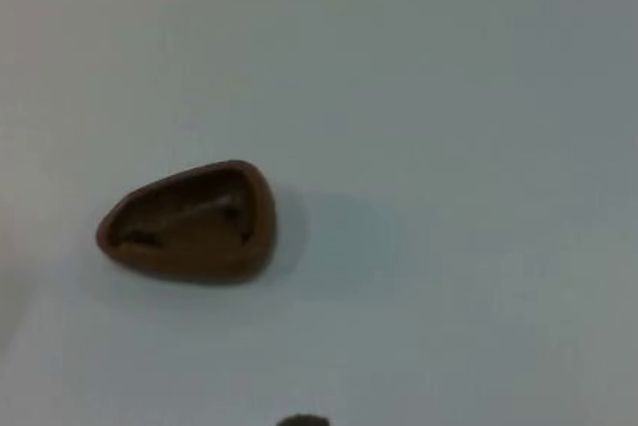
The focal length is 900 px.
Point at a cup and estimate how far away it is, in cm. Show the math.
Pixel: (189, 223)
Edges: (101, 222), (276, 222)
Size in the image = 276 - 101 = 175 px
Actual size ≈ 9.6 cm
Depth = focal length · actual size / size in the image = 900 · 9.6 / 175 = 49.4 cm
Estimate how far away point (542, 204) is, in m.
0.51
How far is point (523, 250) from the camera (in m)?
0.49
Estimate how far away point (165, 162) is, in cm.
54.6
